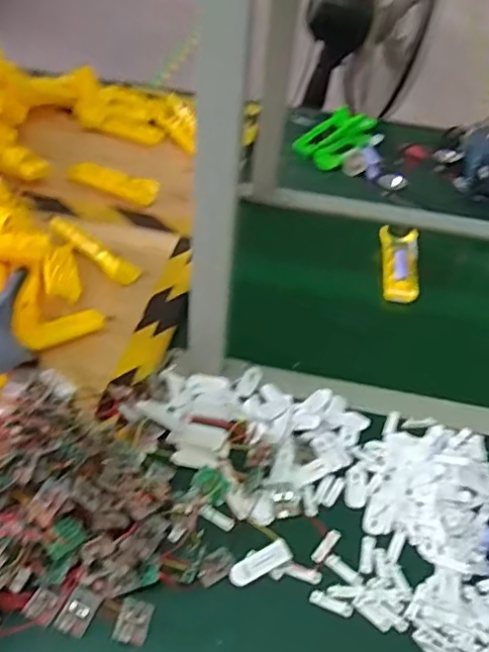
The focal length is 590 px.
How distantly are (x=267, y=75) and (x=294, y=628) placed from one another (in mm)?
750

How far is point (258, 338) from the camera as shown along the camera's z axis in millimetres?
1237

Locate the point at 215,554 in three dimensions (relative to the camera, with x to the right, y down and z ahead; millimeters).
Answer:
(-27, 218, 552)

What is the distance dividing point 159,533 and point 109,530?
0.050m

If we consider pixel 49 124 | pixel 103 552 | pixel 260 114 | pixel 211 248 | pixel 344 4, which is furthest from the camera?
pixel 344 4

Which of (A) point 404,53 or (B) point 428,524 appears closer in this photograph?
(B) point 428,524

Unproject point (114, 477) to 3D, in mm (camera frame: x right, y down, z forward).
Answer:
(-125, 146, 560)

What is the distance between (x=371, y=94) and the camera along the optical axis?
1387mm

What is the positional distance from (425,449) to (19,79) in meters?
0.918

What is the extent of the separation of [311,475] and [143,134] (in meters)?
0.766

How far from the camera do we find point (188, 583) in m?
0.527

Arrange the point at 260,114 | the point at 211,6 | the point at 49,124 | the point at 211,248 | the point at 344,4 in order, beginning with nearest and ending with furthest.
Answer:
1. the point at 211,6
2. the point at 211,248
3. the point at 260,114
4. the point at 49,124
5. the point at 344,4

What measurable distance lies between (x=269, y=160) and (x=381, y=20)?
0.527 m

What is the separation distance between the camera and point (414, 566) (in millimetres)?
564

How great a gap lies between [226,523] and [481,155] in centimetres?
81.9

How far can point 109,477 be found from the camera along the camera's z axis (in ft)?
1.842

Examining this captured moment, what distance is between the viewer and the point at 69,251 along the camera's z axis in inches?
32.75

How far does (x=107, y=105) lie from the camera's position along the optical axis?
1133 millimetres

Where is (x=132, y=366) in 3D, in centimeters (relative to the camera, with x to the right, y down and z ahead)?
(-13.4, 4.9, 70.7)

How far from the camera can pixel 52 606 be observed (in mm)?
499

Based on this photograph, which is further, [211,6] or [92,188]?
[92,188]

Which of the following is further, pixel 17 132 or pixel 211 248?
pixel 17 132

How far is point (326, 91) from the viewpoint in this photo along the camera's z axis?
141.2cm
